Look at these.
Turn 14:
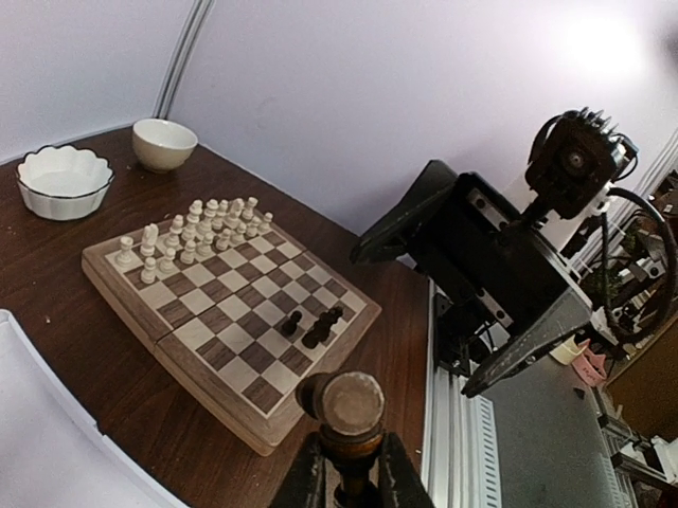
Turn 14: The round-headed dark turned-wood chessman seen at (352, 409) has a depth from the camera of 80 millimetres.
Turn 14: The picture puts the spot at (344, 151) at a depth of 706 millimetres.
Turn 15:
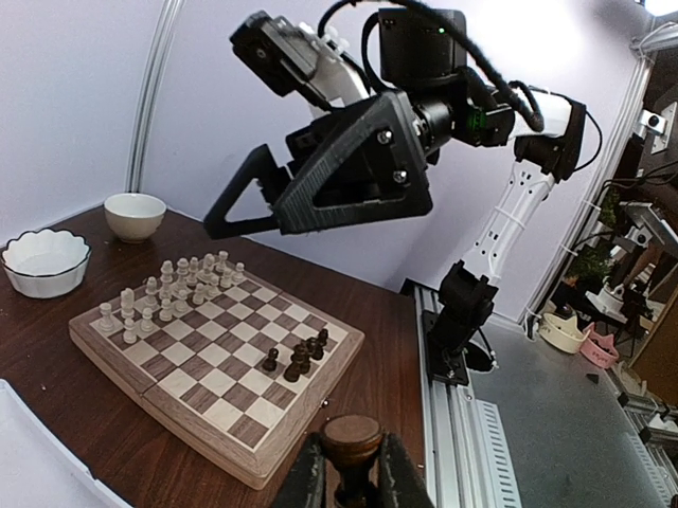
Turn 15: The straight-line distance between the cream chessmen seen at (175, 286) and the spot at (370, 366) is 293 millimetres.
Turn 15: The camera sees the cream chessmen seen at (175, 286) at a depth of 444 millimetres.
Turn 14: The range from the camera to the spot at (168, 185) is 524 millimetres.
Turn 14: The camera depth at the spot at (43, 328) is 247 millimetres.
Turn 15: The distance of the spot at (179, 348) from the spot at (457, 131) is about 360 millimetres.
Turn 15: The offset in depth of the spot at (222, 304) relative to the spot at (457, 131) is 184 millimetres.
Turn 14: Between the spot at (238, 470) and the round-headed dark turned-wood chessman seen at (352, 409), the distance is 248 millimetres.
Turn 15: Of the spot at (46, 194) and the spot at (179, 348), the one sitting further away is the spot at (46, 194).
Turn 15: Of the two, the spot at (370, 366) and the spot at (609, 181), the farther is the spot at (609, 181).
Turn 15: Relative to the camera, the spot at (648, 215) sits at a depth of 559 millimetres.
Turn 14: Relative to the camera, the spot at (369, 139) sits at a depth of 686 millimetres.
